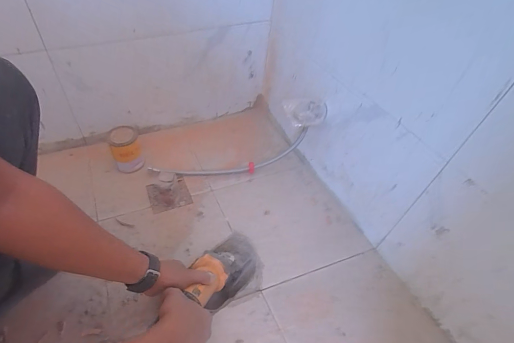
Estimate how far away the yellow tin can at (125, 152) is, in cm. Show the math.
Endpoints: (119, 126), (131, 173)
Physical size ≈ 13.4 cm
Apparent size = sqrt((131 - 119)^2 + (173 - 126)^2) = 49 px
Focal length ≈ 290 px
Distance = focal length * physical size / apparent size = 290 * 13.4 / 49 = 79.3 cm
